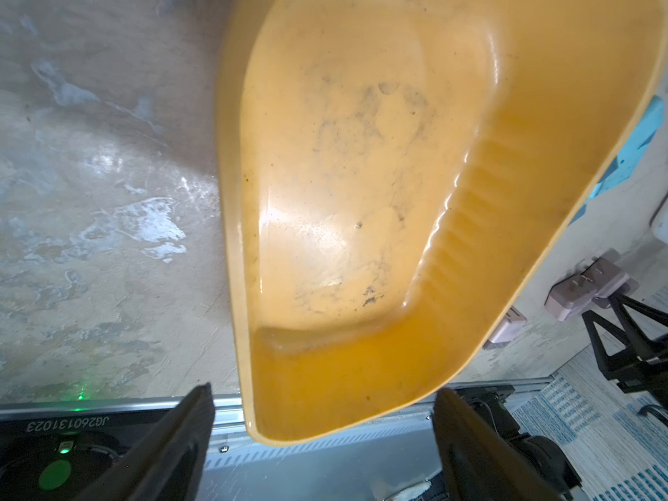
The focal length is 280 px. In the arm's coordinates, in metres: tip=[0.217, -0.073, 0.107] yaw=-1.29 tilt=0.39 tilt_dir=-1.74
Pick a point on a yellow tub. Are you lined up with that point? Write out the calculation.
Yellow tub: at (423, 129)
Going straight down, the gripper lands at: (274, 242)
Gap right in the picture ≈ 0.088 m
Gap up in the picture ≈ 0.053 m
Picture right, in the arm's axes = (cos(yaw), sin(yaw)) = (cos(-1.29), sin(-1.29)) = (0.277, -0.961)
Picture up, in the arm's axes = (-sin(yaw), cos(yaw)) = (0.961, 0.277)
Move = gap right * picture right + gap up * picture up = 0.088 * (0.277, -0.961) + 0.053 * (0.961, 0.277) = (0.075, -0.070) m
Goal = tip + move = (0.217, -0.073) + (0.075, -0.070) = (0.292, -0.143) m
Distance to move = sqrt(0.075^2 + (-0.070)^2) = 0.103 m
Lined up (within 0.02 m)? 0.103 >= 0.02, so no
